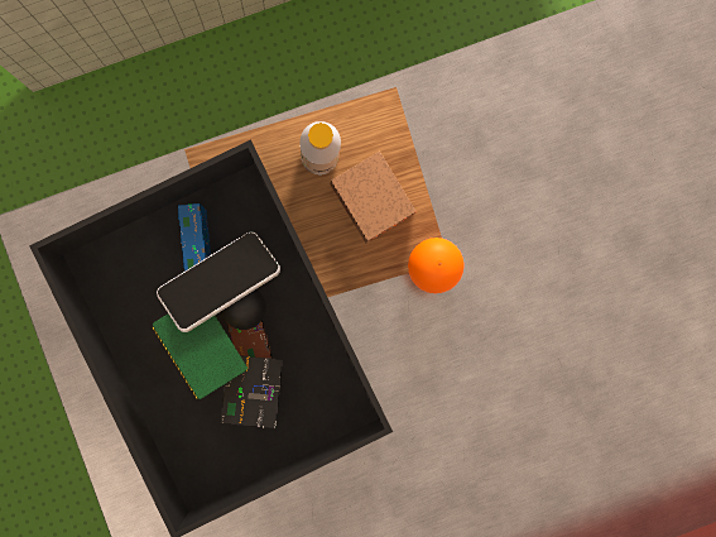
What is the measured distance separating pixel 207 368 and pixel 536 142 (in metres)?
0.543

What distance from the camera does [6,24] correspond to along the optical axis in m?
1.497

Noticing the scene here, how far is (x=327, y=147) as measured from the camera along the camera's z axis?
112.9cm

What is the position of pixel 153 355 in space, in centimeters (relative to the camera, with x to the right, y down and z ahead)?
(-27.6, 11.7, 122.7)

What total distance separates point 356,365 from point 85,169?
0.953 m

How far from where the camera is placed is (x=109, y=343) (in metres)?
1.225

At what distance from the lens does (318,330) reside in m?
1.241

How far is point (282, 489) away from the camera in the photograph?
123.0 cm

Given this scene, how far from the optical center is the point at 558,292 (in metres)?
1.264

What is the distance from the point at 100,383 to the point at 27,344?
78.6 cm

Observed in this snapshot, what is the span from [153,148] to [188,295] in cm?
79.3

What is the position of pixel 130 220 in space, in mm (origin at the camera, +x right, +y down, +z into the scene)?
(-303, -64, 1219)

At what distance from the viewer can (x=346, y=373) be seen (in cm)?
123.9

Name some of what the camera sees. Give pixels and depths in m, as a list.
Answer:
- ball (245,311): 1.142 m
- box (193,234): 1.167 m
- sponge (201,354): 1.128 m

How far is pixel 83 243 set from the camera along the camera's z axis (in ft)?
3.991
